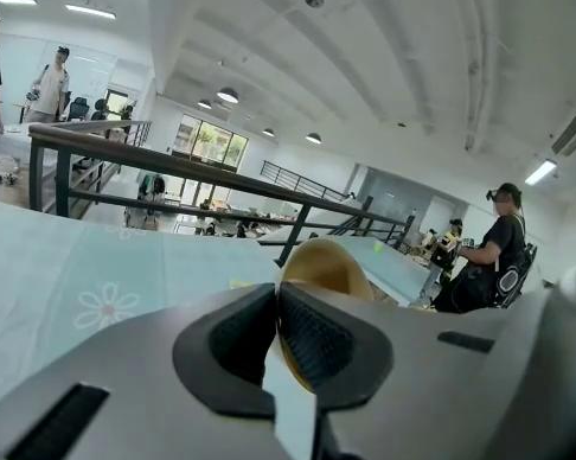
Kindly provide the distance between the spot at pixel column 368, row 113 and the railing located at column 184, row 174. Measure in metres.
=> About 5.692 m, straight-line.
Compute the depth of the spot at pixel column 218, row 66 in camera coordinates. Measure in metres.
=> I'd estimate 3.583 m.
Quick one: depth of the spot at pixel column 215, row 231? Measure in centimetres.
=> It's about 511.1 cm away.
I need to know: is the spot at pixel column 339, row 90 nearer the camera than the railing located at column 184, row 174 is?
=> no
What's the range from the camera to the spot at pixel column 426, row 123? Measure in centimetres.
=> Maybe 343.9 cm.
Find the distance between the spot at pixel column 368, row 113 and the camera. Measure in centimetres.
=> 442.0 cm.
